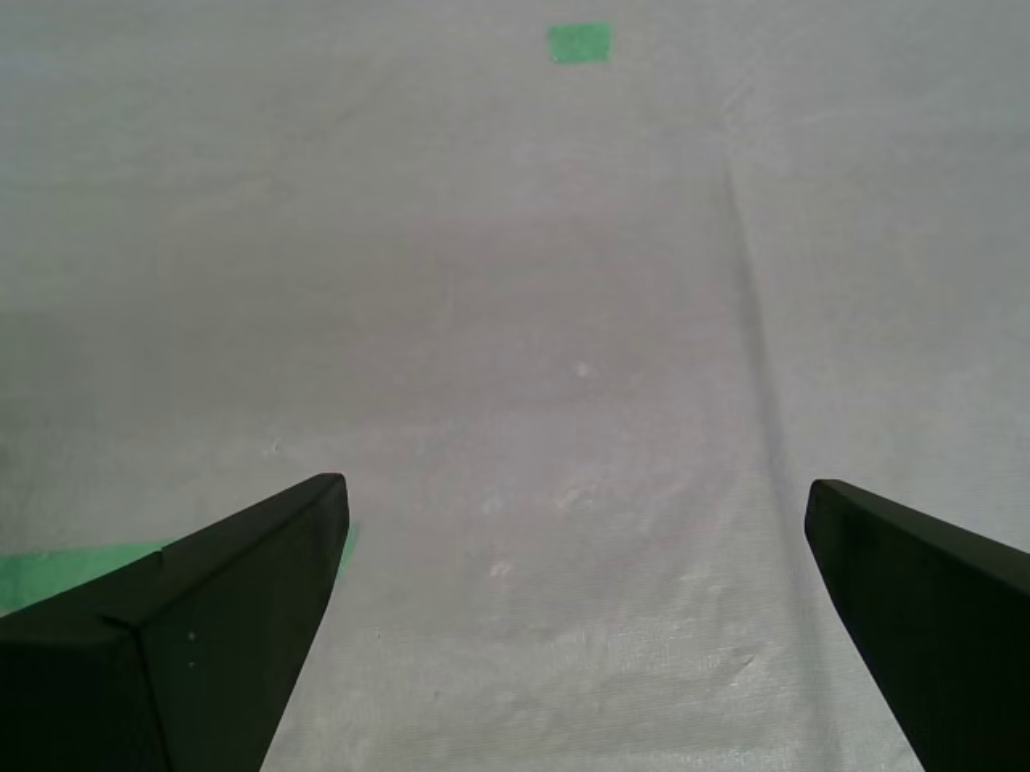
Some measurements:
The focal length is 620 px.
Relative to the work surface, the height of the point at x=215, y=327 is 0 inches.
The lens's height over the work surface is 9 inches.
